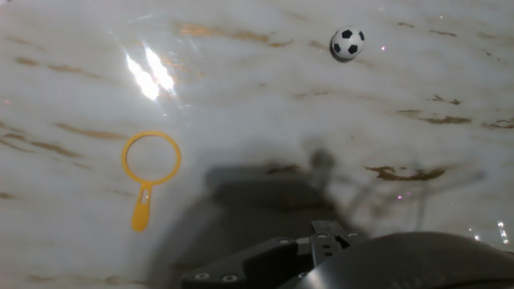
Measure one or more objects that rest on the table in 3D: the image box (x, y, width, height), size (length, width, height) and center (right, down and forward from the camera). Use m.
1. small soccer ball: [331, 26, 34, 33], [0.033, 0.031, 0.032], [0.099, -0.113, 0.411] m

